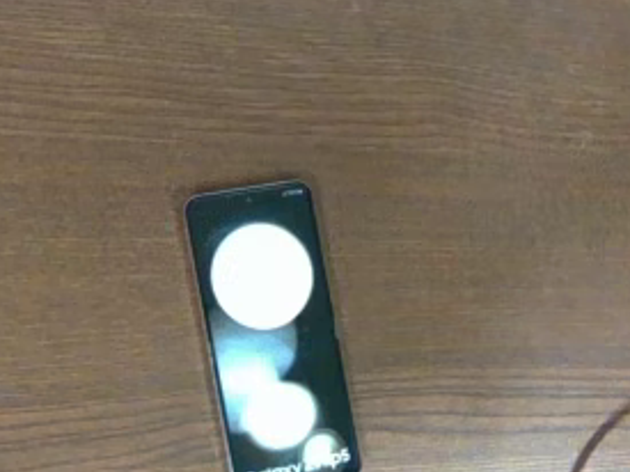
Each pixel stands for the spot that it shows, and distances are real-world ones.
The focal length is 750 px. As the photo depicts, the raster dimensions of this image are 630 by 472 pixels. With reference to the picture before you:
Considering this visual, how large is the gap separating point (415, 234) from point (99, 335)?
7.39 inches

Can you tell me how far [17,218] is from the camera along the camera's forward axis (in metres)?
0.363

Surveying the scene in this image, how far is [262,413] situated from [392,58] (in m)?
0.218

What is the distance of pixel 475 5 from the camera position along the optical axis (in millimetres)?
470

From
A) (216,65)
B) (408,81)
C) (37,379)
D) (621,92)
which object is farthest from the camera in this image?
(621,92)

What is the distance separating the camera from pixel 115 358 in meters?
0.372

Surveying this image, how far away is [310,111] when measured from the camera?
0.424 meters

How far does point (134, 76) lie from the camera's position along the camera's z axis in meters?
0.392

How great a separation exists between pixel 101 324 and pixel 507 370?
23.7cm

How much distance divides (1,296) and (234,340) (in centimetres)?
12.1

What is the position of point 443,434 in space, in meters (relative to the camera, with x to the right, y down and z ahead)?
(0.072, 0.113, 0.430)

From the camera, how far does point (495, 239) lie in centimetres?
45.6

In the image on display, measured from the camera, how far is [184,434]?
380 mm

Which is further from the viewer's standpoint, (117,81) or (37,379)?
(117,81)

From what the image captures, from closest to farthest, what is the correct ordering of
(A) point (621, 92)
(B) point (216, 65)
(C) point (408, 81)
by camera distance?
(B) point (216, 65)
(C) point (408, 81)
(A) point (621, 92)

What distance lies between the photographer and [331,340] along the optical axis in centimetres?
40.6

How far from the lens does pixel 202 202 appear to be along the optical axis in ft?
1.283

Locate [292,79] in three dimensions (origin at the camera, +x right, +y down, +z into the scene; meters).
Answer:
(-0.014, -0.088, 0.423)

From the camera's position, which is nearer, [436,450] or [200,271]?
[200,271]

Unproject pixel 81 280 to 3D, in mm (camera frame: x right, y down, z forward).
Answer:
(-120, 23, 370)

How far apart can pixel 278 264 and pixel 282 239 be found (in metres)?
0.014
